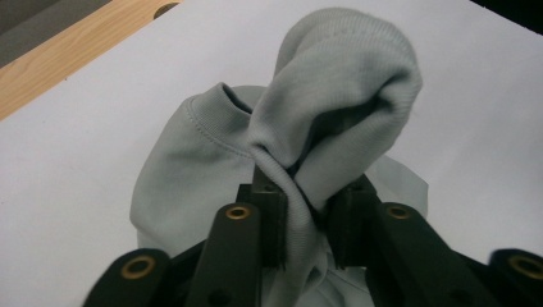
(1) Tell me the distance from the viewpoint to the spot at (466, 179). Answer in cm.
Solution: 24.3 cm
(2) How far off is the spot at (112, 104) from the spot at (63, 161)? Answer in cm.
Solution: 7.1 cm
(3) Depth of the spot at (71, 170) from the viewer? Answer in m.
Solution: 0.258 m
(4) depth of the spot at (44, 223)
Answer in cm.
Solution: 24.0 cm
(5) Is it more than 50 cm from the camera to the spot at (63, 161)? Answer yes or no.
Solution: no
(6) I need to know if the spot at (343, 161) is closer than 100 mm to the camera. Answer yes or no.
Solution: yes
